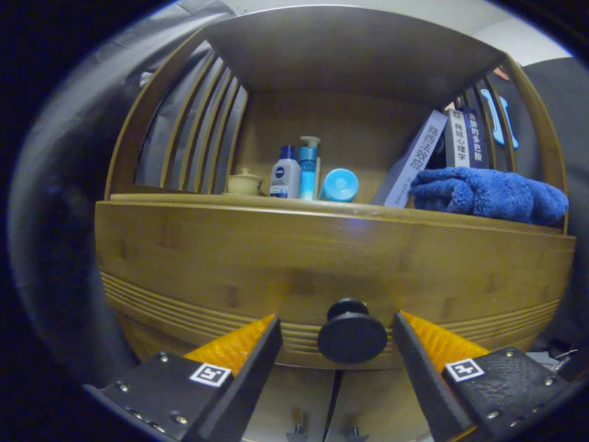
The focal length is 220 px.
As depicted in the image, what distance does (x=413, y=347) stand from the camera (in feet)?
0.27

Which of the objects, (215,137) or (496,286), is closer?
(496,286)

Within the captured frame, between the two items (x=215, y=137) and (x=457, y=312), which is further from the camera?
(x=215, y=137)

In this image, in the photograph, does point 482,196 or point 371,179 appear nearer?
point 482,196

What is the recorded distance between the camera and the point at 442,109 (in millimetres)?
435

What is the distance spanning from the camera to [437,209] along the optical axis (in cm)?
19.9

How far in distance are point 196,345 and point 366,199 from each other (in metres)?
0.44

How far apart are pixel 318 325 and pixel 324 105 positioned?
558 mm

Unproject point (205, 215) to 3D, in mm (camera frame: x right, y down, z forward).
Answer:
(-61, -5, 142)

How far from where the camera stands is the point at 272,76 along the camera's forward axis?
432 mm

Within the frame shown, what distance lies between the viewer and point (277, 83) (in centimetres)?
46.7

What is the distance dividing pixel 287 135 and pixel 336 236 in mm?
454

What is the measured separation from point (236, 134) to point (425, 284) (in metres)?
0.52

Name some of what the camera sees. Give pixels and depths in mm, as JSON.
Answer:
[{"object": "round dark knob", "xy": [351, 331], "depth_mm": 96}, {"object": "small lidded cup", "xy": [245, 182], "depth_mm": 419}, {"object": "round blue lid", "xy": [339, 186], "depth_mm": 183}, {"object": "countertop", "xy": [184, 198], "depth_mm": 155}, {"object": "folded blue towel", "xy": [487, 194], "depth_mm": 125}]

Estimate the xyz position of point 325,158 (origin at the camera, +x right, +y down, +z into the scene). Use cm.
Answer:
(6.7, -16.4, 49.0)

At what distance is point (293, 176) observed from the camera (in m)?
0.41

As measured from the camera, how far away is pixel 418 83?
358mm

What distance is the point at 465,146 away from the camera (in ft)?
0.93
